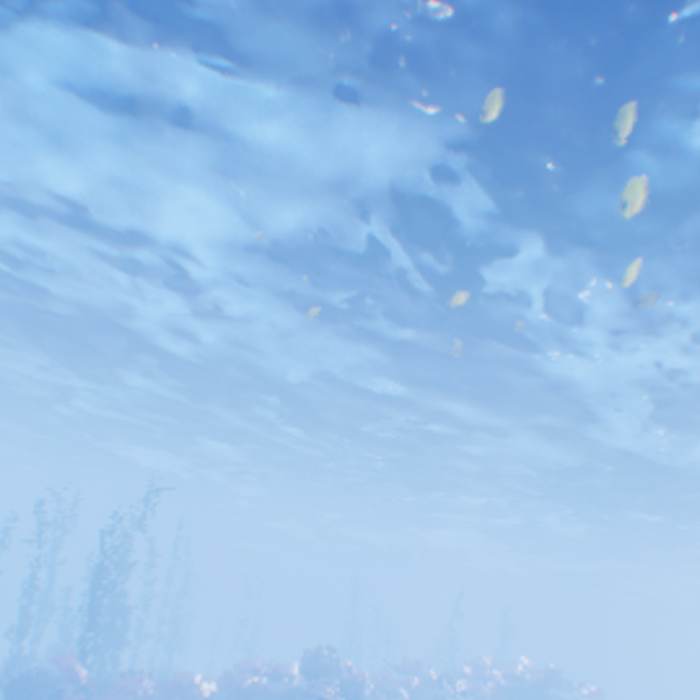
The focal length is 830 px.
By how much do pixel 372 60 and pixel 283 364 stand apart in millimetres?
15905

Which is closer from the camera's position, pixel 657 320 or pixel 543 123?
pixel 543 123

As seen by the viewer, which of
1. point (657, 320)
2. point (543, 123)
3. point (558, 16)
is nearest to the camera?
point (558, 16)

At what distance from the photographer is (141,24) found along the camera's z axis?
1398 cm

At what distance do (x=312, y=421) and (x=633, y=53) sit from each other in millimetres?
24348

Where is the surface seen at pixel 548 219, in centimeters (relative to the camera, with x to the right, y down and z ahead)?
(397, -248, 1706)

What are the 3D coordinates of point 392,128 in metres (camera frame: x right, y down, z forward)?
(0.76, -3.75, 15.26)

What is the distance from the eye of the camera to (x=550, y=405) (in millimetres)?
27737

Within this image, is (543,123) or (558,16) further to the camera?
(543,123)

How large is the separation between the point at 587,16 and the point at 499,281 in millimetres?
8378

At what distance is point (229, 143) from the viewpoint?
16653 millimetres

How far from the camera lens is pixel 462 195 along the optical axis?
16.9m

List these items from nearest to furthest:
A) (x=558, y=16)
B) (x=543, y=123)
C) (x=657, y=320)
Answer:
(x=558, y=16) < (x=543, y=123) < (x=657, y=320)

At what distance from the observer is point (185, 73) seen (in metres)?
14.9

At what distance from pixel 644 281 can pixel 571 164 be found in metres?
4.63

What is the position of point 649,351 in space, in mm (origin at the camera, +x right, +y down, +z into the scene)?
(7960, 171, 22173)

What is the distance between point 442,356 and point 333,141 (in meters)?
10.6

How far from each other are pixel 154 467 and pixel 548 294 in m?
38.4

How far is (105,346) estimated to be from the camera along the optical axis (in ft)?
99.3

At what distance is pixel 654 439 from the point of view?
29.2 m

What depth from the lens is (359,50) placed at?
1360cm

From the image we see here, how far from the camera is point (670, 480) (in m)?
34.0
